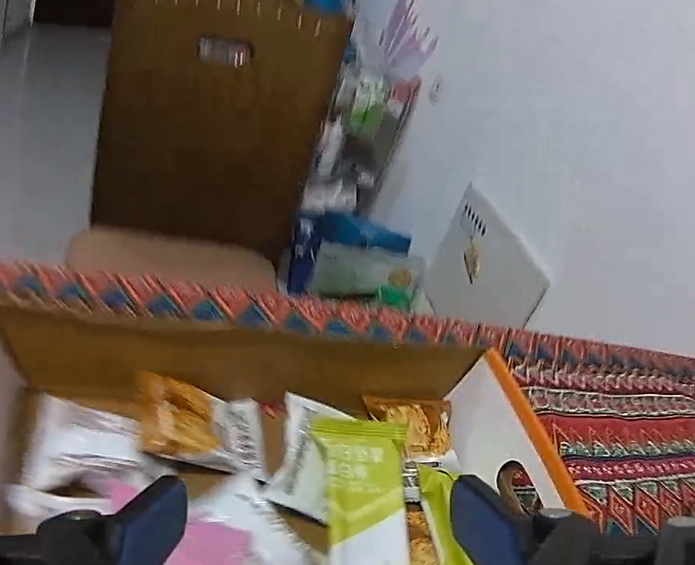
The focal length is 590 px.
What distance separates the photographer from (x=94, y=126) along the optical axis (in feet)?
8.108

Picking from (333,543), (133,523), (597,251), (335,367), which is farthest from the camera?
(597,251)

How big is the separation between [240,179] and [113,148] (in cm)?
22.7

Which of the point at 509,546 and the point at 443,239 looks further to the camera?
the point at 443,239

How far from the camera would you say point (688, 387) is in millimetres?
606

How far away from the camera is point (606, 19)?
1021mm

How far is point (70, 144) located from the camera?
2.256 meters

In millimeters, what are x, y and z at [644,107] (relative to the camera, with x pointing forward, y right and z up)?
(920, 529, 322)

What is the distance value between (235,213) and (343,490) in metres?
0.794

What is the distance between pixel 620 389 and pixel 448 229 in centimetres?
99.0

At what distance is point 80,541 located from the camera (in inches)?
3.24

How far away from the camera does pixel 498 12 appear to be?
1.411m

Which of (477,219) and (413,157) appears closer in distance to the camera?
(477,219)

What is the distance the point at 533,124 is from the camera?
4.040 ft

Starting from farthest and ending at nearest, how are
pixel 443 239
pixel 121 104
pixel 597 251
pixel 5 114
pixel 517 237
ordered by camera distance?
1. pixel 5 114
2. pixel 443 239
3. pixel 517 237
4. pixel 597 251
5. pixel 121 104

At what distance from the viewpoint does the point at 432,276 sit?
5.043 feet

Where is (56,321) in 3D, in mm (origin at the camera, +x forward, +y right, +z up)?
(294, -160, -19)

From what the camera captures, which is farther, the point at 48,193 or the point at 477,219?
the point at 48,193

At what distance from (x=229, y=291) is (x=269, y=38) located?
61.6cm

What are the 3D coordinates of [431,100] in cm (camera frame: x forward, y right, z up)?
(172.6, 25.8, 55.9)

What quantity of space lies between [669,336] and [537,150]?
54.9cm

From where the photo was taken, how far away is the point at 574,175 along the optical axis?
108.6cm

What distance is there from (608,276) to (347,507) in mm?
833
